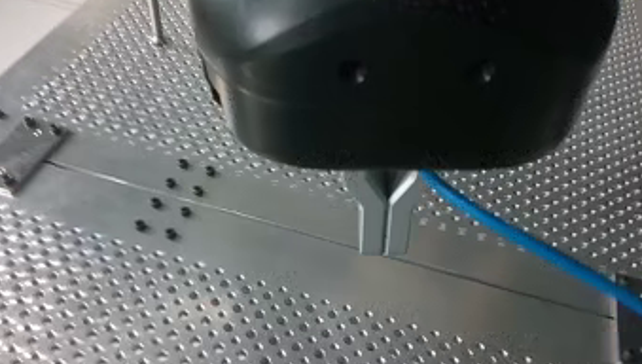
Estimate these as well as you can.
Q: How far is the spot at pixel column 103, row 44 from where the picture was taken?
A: 745 mm
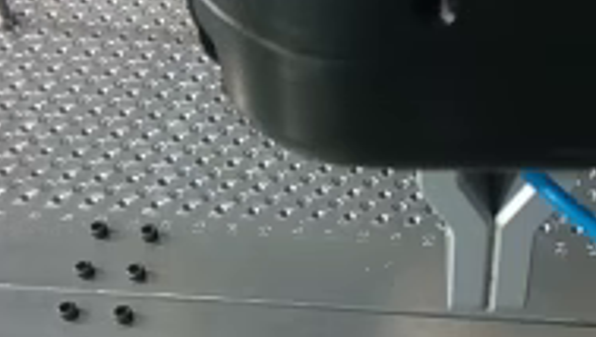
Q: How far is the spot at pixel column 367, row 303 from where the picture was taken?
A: 541 mm
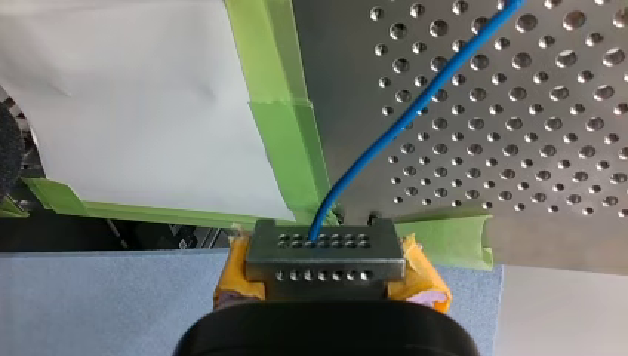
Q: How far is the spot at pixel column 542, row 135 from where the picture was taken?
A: 256 mm
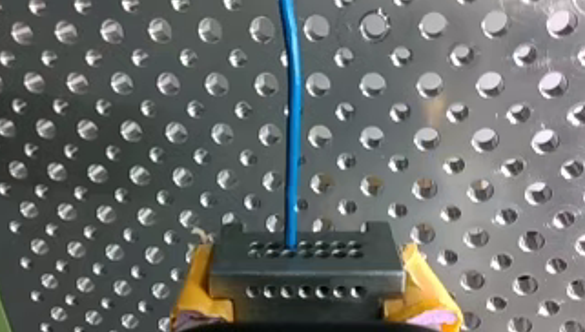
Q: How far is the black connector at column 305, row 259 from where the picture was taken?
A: 119 mm
